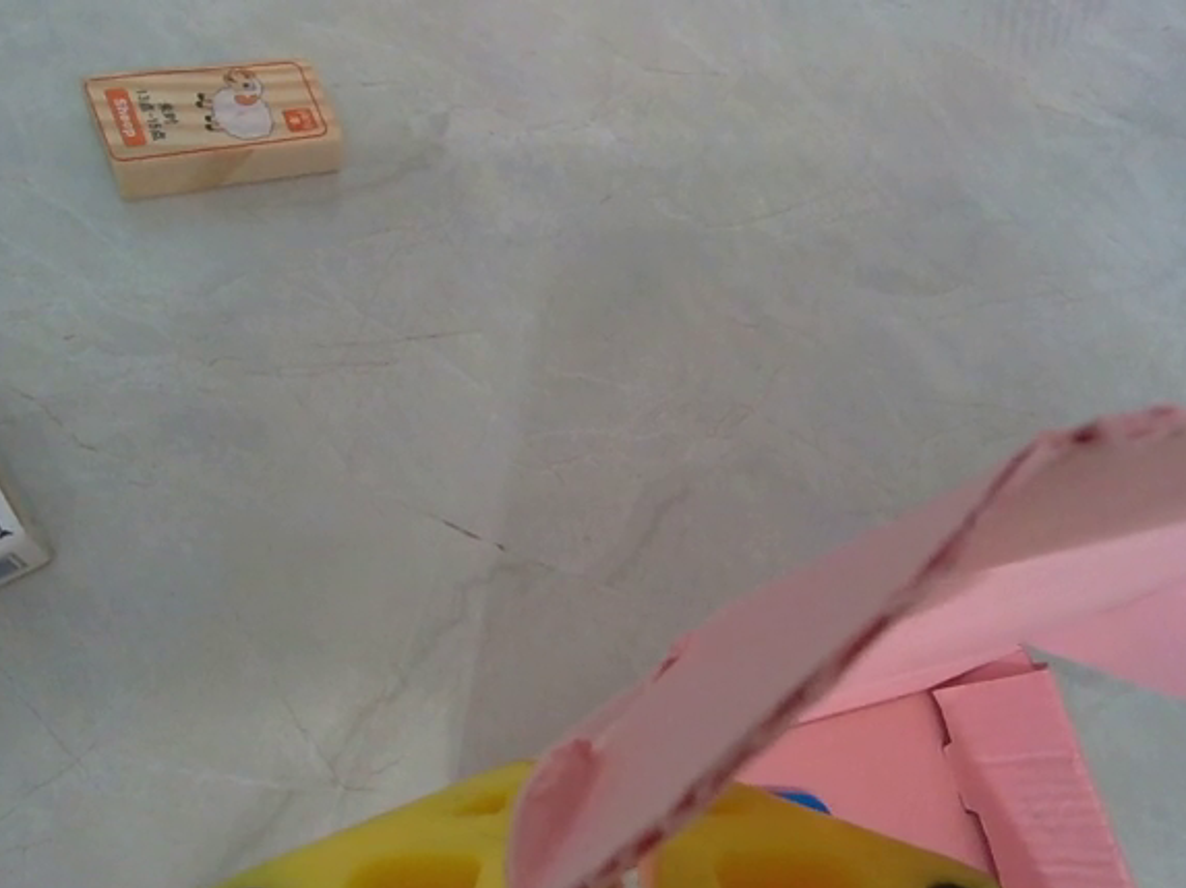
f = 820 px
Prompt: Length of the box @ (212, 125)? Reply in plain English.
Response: It's about 6.0 cm long.

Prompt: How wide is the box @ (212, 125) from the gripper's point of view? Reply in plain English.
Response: 3.2 cm, roughly.

